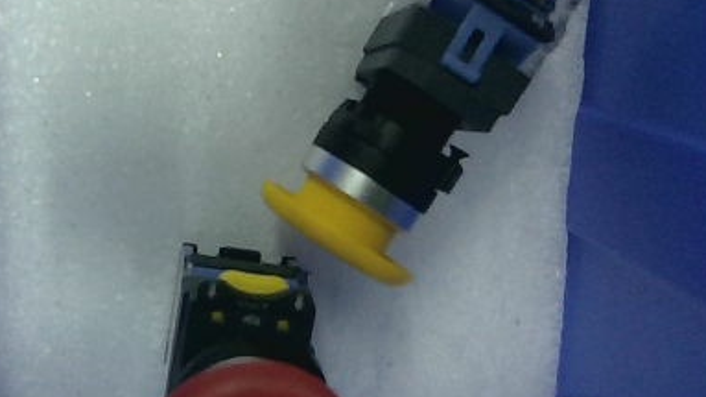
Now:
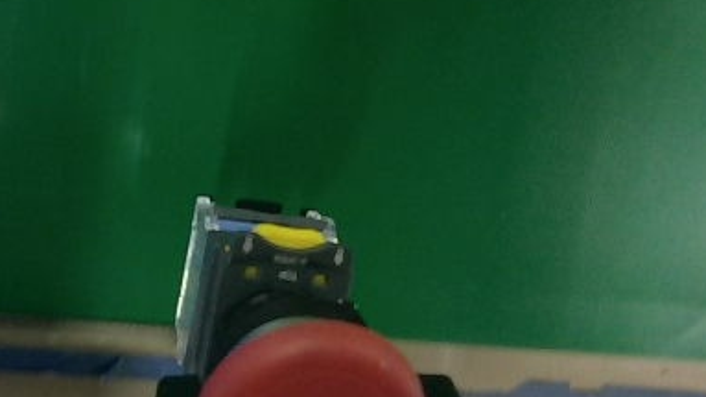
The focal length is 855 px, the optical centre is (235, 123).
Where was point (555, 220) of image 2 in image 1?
out of view
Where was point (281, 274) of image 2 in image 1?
moved
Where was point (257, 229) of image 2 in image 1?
moved
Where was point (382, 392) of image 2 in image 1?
moved
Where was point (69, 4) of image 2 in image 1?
out of view
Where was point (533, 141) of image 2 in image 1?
out of view
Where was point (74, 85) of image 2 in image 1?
out of view
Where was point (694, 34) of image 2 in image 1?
out of view
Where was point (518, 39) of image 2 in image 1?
out of view
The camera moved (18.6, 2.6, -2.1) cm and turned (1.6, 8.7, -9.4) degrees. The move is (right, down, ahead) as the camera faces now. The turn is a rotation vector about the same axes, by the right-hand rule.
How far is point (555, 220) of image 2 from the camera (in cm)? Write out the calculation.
Same point in image 1: out of view, so can't triangulate
Depth by eye ≈ 26.8 cm
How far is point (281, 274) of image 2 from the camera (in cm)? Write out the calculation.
Same point in image 1: it moved, so can't triangulate
Depth by eye ≈ 16.5 cm
